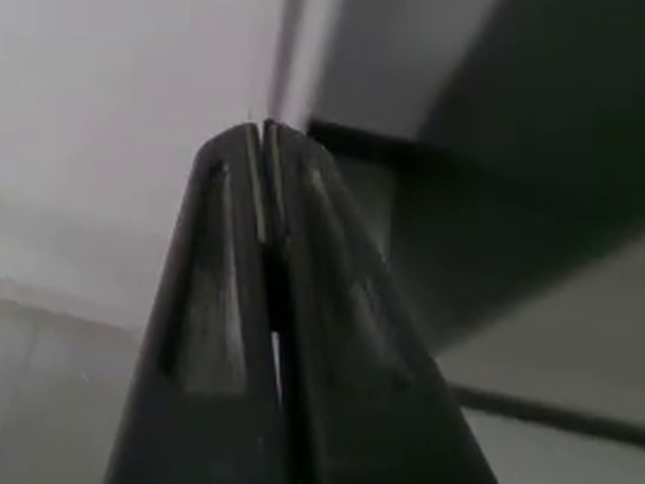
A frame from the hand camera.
Q: What's the camera's distance to the point at (83, 376) (cm)? Say it as you would aloud.
A: ninety-seven centimetres
Q: Find the depth of the point at (51, 444). (in cm) Say it as you would aloud.
A: ninety-five centimetres
Q: what is distance of the point at (78, 470) to the camera
(in cm) Say it as you would aloud.
A: ninety-five centimetres
Q: How far is the point at (92, 422) from where the picture was taken (cm)? Say it as you would aloud.
A: ninety-six centimetres
